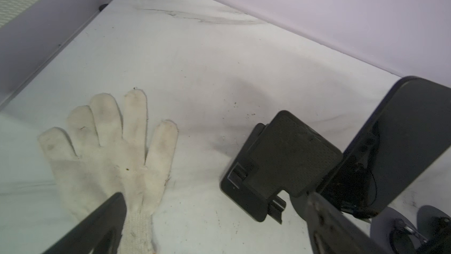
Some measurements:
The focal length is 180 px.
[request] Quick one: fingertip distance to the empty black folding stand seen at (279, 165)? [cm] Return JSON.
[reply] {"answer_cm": 11.0}
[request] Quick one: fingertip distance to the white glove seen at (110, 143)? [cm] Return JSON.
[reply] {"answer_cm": 20.3}
